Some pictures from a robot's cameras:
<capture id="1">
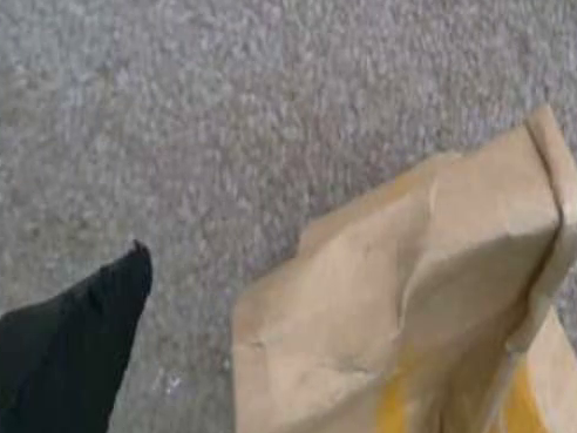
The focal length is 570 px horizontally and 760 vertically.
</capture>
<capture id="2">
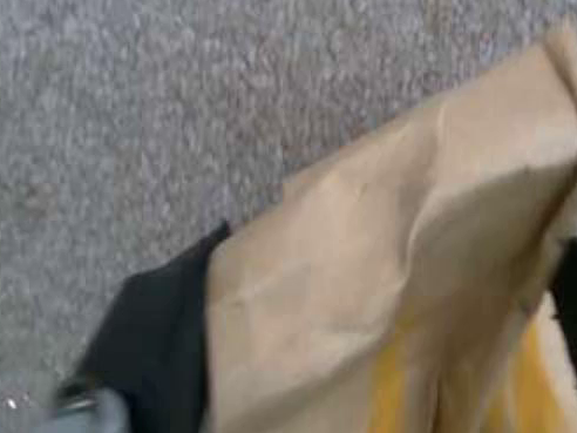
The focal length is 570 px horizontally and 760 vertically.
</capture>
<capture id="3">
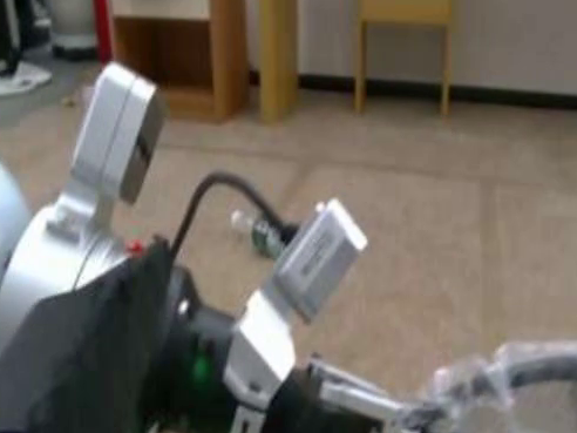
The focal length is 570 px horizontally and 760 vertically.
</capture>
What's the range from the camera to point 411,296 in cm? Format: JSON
{"estimate_cm": 115.6}
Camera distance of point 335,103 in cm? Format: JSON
{"estimate_cm": 228.7}
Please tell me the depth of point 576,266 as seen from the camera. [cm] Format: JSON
{"estimate_cm": 122.6}
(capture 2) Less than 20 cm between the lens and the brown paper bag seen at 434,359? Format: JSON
{"estimate": true}
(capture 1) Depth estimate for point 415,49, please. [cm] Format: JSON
{"estimate_cm": 19.1}
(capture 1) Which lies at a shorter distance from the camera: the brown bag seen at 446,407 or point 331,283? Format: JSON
{"estimate": "point 331,283"}
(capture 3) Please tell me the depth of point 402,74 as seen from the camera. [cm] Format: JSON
{"estimate_cm": 235.5}
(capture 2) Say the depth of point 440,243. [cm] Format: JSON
{"estimate_cm": 11.1}
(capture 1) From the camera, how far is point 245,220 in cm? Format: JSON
{"estimate_cm": 18.6}
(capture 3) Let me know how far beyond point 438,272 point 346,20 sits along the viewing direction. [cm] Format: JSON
{"estimate_cm": 116.9}
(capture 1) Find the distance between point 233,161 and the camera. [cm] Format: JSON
{"estimate_cm": 18.6}
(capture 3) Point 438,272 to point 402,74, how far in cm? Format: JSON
{"estimate_cm": 125.2}
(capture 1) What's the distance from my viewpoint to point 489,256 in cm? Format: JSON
{"estimate_cm": 11.8}
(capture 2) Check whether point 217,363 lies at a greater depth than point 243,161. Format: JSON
{"estimate": false}
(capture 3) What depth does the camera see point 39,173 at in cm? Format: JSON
{"estimate_cm": 174.5}
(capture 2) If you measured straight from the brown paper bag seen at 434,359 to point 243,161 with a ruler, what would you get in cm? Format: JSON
{"estimate_cm": 7.0}
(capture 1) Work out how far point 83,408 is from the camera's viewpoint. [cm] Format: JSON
{"estimate_cm": 9.9}
